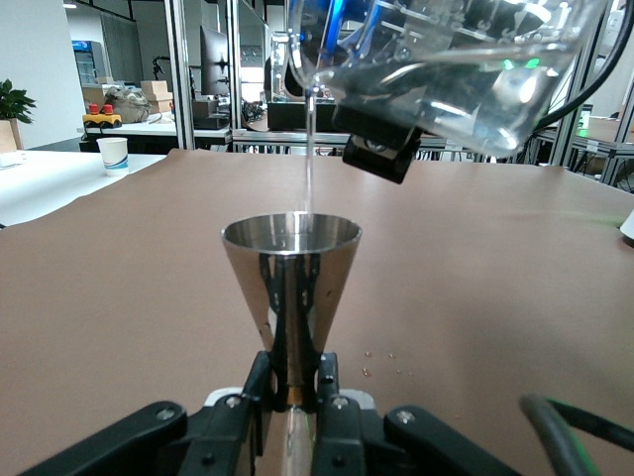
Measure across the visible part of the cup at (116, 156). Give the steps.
Physical span ≈ 5.5 cm
Edges: (102, 157), (126, 156)
Span in pixels = sqrt((126 - 102)^2 + (157 - 156)^2) = 24 px
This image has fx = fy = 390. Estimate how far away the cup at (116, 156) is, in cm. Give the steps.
Depth = focal length * physical span / span in pixels = 390 * 5.5 / 24 = 89.4 cm
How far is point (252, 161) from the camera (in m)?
1.108
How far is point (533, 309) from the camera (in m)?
0.410
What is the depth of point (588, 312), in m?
0.409
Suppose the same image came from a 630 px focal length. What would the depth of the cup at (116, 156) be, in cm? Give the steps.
Depth = focal length * physical span / span in pixels = 630 * 5.5 / 24 = 144.4 cm
